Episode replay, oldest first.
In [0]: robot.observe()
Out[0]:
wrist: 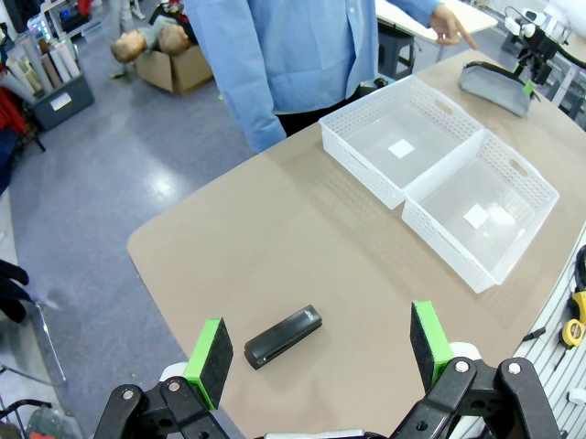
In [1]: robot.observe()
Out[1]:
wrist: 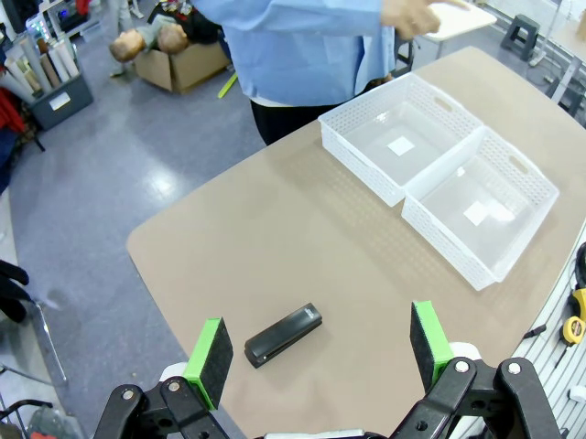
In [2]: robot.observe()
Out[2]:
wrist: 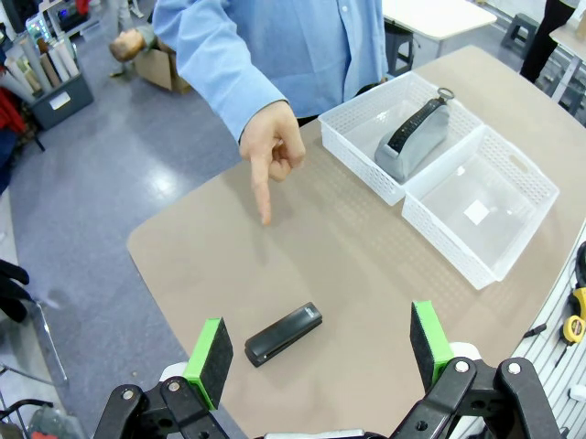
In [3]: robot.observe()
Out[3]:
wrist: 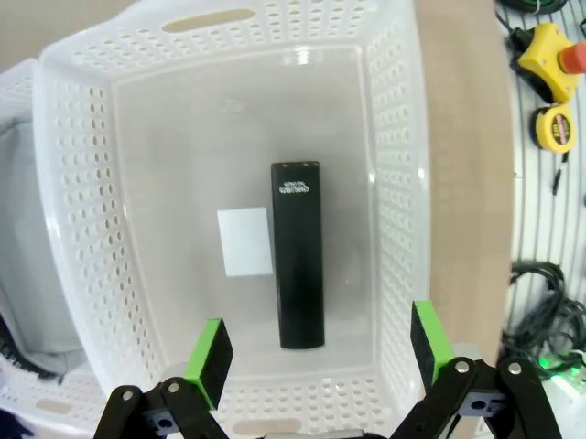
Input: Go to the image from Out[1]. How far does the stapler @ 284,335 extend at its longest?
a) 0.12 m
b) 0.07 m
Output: a)
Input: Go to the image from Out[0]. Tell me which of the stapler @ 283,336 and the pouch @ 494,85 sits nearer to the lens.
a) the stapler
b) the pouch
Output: a)
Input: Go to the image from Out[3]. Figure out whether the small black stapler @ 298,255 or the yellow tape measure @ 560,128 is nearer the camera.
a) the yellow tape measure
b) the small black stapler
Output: b)
